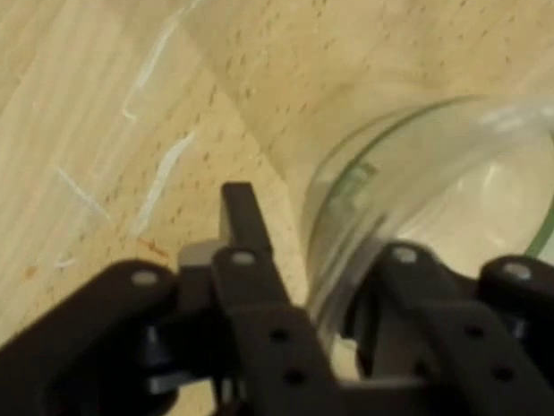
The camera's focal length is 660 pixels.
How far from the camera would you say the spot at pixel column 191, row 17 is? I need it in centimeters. The camera is 19 centimeters from the spot at pixel column 191, row 17.
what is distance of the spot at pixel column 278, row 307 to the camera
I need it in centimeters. The camera is 11 centimeters from the spot at pixel column 278, row 307.
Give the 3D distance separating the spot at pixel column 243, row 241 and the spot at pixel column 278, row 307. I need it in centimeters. That's roughly 3 centimeters.
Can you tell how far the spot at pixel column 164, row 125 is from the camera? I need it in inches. The depth is 8 inches.
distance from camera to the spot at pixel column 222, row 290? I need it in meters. Close to 0.12 meters.
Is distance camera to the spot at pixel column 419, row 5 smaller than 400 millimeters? Yes
